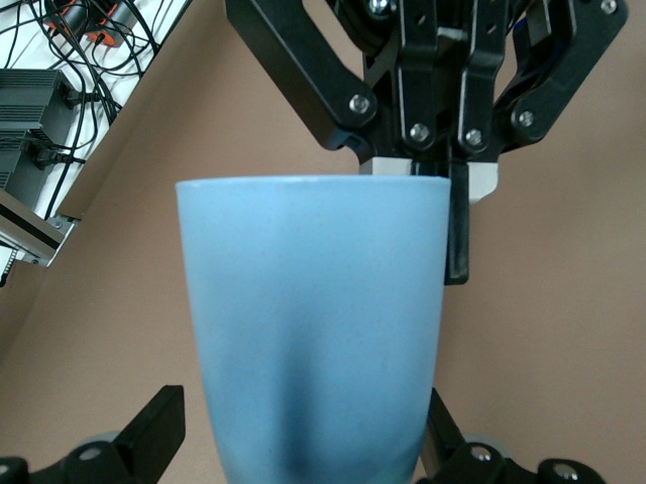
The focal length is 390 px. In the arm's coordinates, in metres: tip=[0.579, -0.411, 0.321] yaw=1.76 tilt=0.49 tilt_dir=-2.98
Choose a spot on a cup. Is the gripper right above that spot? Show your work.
Cup: pixel (315, 272)
Going straight down, the gripper lands at: (301, 394)
Offset right in the picture ≈ 0.008 m
Offset up in the picture ≈ 0.019 m
Picture right, in the arm's axes = (cos(yaw), sin(yaw)) = (cos(1.76), sin(1.76)) = (-0.188, 0.982)
Picture up, in the arm's axes = (-sin(yaw), cos(yaw)) = (-0.982, -0.188)
Move = offset right · picture right + offset up · picture up = 0.008 · (-0.188, 0.982) + 0.019 · (-0.982, -0.188) = (-0.020, 0.004) m
Target = tip + move = (0.579, -0.411) + (-0.020, 0.004) = (0.559, -0.407) m
Length of the move = √((-0.020)² + 0.004²) = 0.02040 m
Lined up (within 0.02 m)? 0.02040 ≥ 0.02, so no
